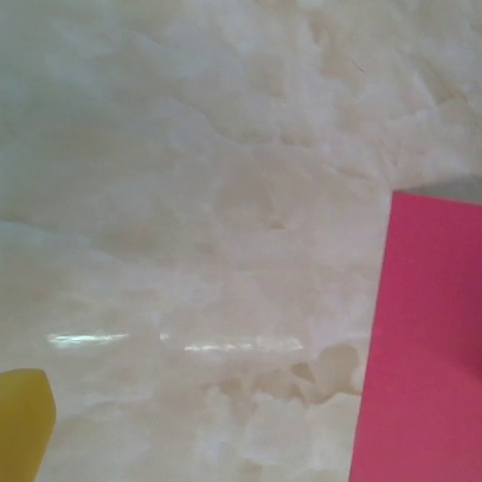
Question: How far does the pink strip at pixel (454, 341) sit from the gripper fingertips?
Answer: roughly 20.9 cm

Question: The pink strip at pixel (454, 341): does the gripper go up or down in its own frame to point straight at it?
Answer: down

